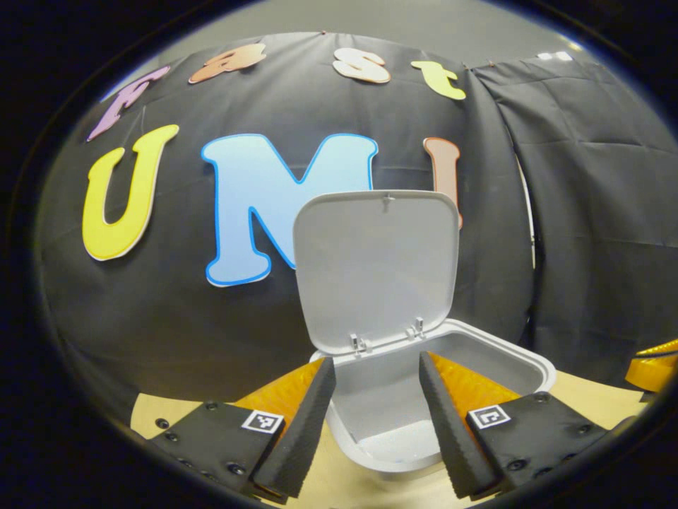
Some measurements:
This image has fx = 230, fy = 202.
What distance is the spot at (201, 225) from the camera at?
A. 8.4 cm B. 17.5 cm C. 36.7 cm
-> C
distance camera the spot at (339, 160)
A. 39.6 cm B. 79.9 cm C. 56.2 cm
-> A
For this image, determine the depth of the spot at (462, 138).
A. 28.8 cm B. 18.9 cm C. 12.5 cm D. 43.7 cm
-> D
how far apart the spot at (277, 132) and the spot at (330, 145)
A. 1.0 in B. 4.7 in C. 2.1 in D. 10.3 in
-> B
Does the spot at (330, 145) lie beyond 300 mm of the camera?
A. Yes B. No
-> A
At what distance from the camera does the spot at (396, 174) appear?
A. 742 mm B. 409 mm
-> B
